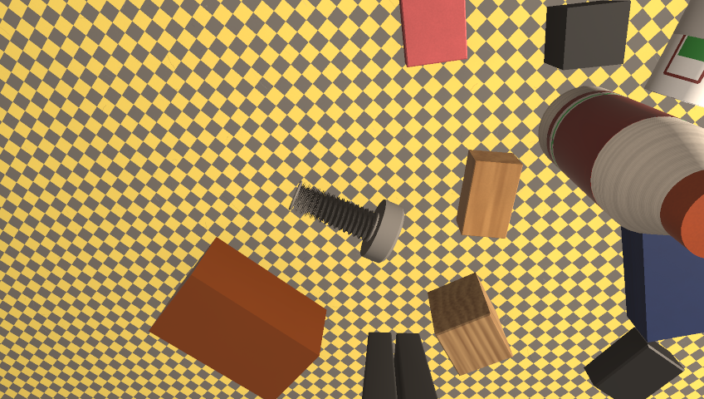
[request] Estimate how far from the lens the bolt at column 354, row 219 is.
A: 27.5 centimeters
B: 17.8 centimeters
C: 42.5 centimeters
[reply] A: 27.5 centimeters
[request] Work out how far the bottle at column 630, row 161 is from the camera's viewpoint.
A: 33.6 centimeters
B: 18.5 centimeters
[reply] B: 18.5 centimeters
[request] Estimate how far from the lens the block at column 586, row 34 is.
A: 22.4 centimeters
B: 32.2 centimeters
[reply] A: 22.4 centimeters
